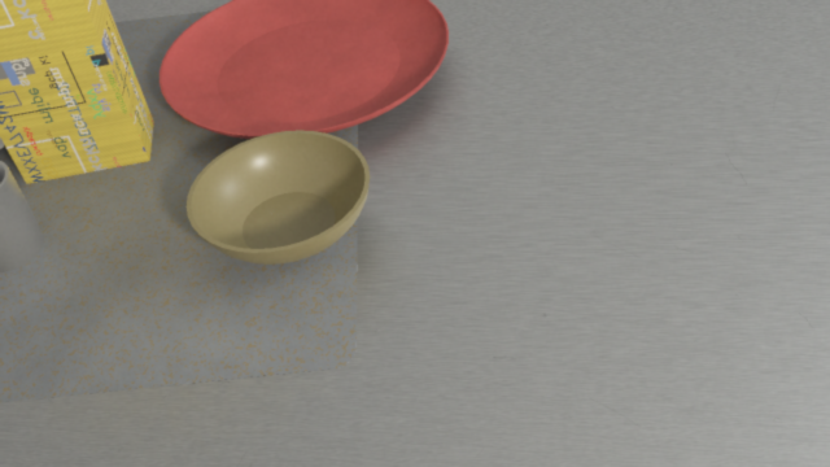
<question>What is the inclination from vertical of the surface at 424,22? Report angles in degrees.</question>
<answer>65</answer>
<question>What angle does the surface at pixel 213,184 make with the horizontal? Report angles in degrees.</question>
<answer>65</answer>
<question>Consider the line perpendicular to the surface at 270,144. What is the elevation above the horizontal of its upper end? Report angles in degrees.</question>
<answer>19</answer>
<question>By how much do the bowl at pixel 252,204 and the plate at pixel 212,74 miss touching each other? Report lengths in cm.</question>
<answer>1.7</answer>
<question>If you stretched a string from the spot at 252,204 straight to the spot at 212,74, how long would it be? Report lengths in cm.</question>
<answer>17.9</answer>
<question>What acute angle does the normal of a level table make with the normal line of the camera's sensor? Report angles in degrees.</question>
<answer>46</answer>
